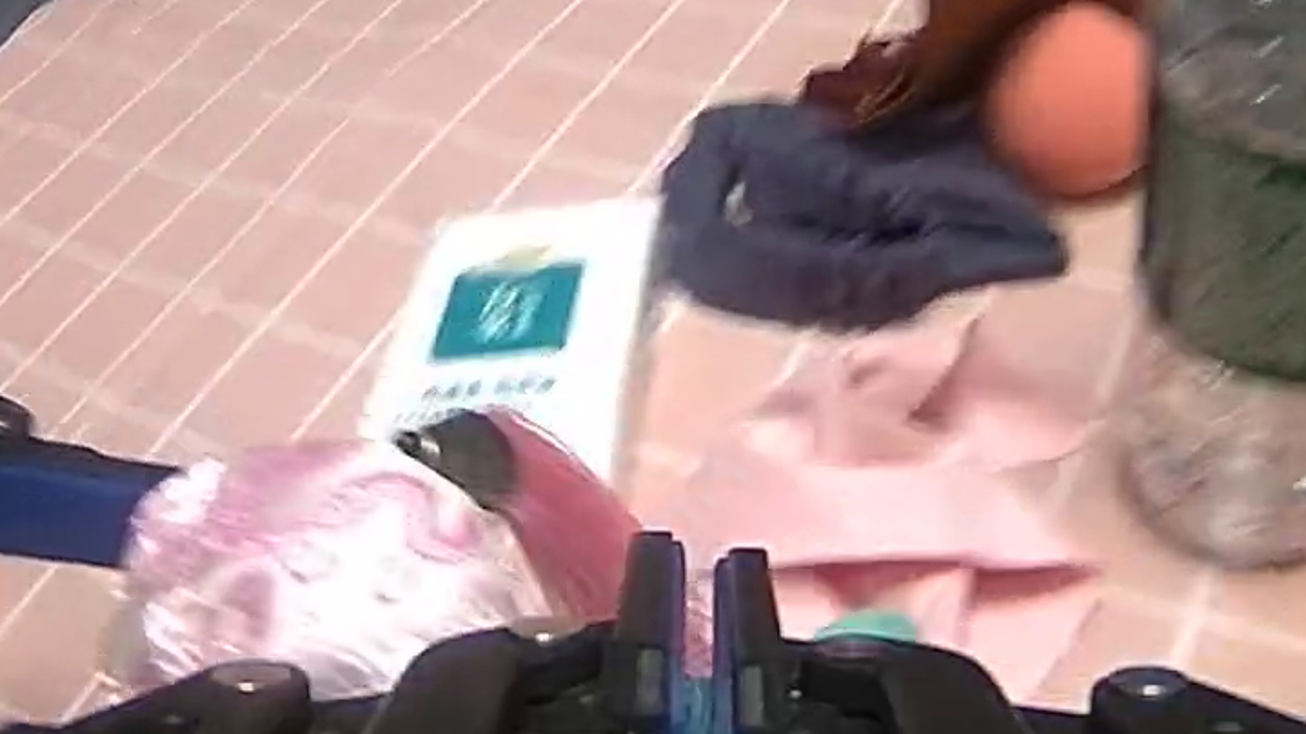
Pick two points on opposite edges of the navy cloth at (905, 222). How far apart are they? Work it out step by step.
Real size ≈ 11.1 cm
Endpoints: (665, 205), (1058, 233)
Size in the image = √((1058 − 665)² + (233 − 205)²) = 394 px
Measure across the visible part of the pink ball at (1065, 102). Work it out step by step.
Real size ≈ 5.4 cm
Endpoints: (1062, 200), (1070, 4)
Size in the image = √((1070 − 1062)² + (200 − 4)²) = 196 px
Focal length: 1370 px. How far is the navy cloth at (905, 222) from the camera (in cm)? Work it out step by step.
Depth = focal length × real size ÷ size in the image = 1370 × 11.1 ÷ 394 = 38.6 cm
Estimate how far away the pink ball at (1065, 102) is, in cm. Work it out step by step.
Depth = focal length × real size ÷ size in the image = 1370 × 5.4 ÷ 196 = 37.7 cm
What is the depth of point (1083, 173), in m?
0.364
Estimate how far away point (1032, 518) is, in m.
0.282
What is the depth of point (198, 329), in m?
0.400
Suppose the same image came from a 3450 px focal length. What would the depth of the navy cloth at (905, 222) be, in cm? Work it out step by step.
Depth = focal length × real size ÷ size in the image = 3450 × 11.1 ÷ 394 = 97.2 cm
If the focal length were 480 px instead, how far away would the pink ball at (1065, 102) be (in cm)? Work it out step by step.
Depth = focal length × real size ÷ size in the image = 480 × 5.4 ÷ 196 = 13.2 cm
